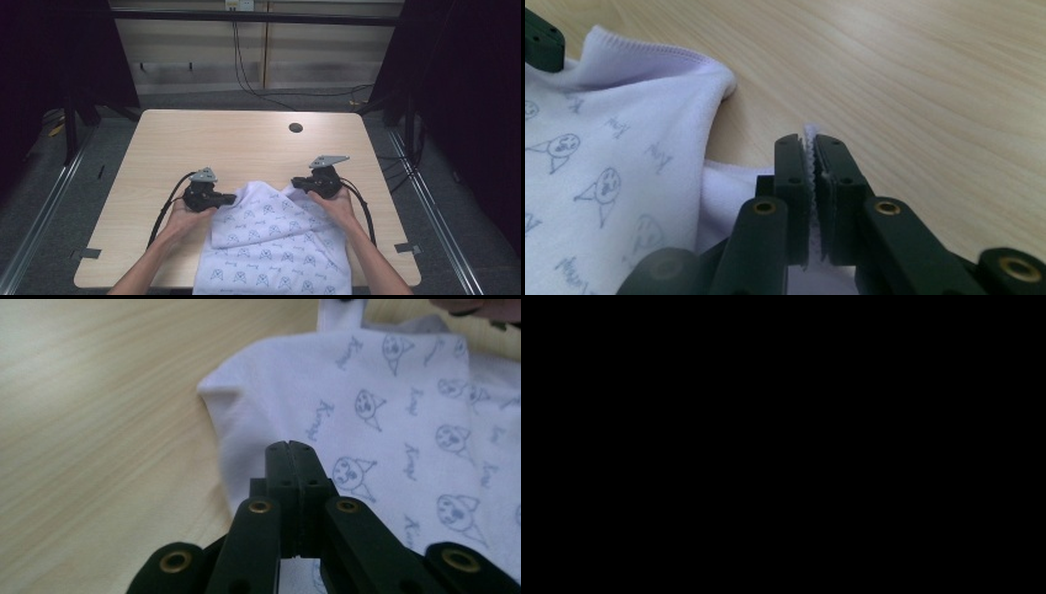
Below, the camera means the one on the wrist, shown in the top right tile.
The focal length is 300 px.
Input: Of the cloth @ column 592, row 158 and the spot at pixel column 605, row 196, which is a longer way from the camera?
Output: That's the cloth @ column 592, row 158.
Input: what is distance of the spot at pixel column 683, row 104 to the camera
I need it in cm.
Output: The camera is 16.0 cm from the spot at pixel column 683, row 104.
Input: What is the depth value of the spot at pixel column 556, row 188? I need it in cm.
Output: 14.3 cm.
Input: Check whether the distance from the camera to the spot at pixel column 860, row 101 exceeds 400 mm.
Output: No
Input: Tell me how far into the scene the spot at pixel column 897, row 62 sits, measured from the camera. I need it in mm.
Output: Around 199 mm.
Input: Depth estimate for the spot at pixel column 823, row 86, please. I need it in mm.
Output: 194 mm.
